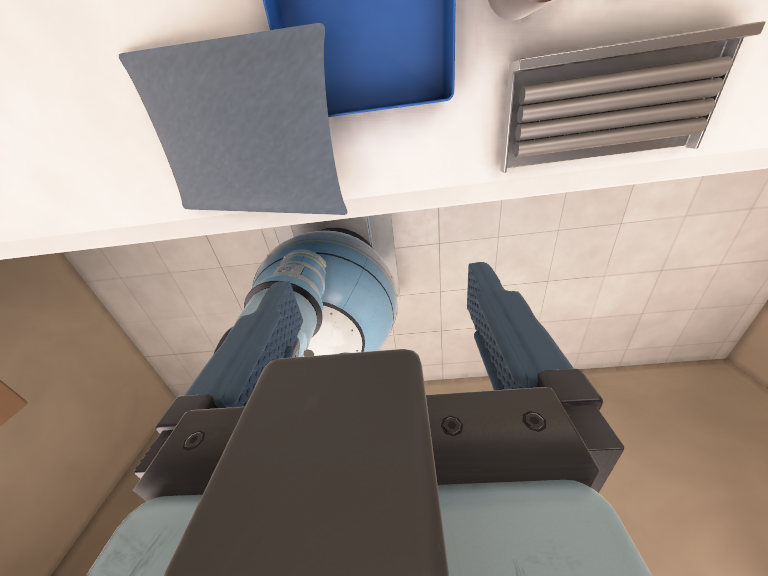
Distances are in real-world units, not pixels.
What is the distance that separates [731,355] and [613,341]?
2.652 ft

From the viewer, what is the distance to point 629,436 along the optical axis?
1.57 m

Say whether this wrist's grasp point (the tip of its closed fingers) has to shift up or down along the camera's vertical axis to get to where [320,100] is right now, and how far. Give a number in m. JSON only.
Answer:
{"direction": "up", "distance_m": 0.240}

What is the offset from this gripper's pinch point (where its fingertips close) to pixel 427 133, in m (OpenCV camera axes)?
(0.071, -0.247, 0.292)

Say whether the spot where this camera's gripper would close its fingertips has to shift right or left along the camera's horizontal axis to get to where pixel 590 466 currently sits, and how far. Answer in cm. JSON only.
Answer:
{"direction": "right", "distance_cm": 4.1}

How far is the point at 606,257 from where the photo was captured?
5.007 feet

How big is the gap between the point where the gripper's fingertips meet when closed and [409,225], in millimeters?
1331

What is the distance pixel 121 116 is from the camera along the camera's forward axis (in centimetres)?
44.3

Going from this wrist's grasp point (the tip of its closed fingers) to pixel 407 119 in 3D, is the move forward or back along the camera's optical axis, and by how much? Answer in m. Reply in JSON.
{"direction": "forward", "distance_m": 0.282}

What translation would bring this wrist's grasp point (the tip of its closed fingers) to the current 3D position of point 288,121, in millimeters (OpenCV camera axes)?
(-125, -224, 221)

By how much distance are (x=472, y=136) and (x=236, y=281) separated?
5.076 ft

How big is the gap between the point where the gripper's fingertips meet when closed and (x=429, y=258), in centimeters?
141.3

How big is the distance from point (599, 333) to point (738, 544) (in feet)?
3.27

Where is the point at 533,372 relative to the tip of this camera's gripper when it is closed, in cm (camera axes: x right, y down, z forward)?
(4.7, 2.2, -7.3)

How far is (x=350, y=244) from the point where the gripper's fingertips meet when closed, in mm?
802

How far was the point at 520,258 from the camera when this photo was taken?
1535 millimetres

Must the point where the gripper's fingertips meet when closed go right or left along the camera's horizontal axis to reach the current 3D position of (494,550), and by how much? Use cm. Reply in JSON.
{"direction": "right", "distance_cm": 1.9}

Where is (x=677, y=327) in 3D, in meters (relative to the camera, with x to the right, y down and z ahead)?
(1.822, 0.245, 1.774)

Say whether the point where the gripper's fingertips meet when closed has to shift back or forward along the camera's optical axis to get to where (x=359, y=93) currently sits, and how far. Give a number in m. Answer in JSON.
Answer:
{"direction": "forward", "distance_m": 0.263}

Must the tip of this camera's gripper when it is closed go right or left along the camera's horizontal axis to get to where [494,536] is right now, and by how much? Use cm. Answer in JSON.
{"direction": "right", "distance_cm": 2.0}
